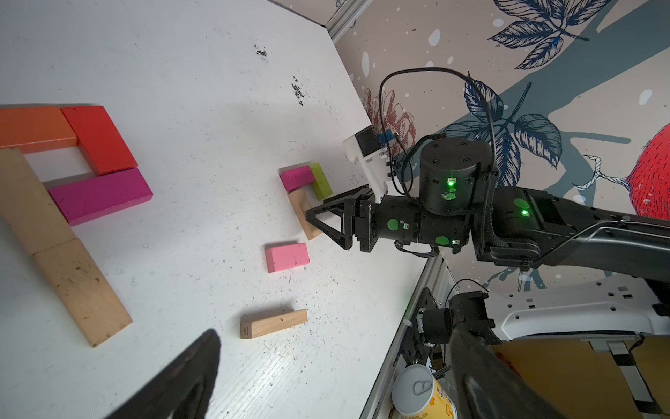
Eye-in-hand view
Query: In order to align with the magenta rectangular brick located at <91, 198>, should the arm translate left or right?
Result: Left, as far as I can tell.
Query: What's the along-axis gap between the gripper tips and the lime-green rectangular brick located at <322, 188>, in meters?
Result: Estimated 0.322 m.
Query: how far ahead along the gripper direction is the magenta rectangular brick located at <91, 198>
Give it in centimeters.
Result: Roughly 11.4 cm.
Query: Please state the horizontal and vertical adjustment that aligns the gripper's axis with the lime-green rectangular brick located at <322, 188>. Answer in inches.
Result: Shift 0.8 in to the left and 3.0 in down.
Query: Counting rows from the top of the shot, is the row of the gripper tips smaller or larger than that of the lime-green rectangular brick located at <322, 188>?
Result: The row number is larger for the gripper tips.
